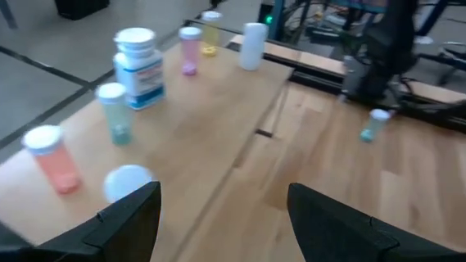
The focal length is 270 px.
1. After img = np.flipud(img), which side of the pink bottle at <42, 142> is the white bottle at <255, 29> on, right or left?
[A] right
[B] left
A
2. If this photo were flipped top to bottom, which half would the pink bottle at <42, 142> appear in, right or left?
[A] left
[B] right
A
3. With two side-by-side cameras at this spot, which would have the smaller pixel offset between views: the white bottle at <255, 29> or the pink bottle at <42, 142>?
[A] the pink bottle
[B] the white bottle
B
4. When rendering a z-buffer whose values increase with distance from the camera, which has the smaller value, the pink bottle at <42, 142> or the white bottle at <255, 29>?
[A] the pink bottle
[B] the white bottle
A
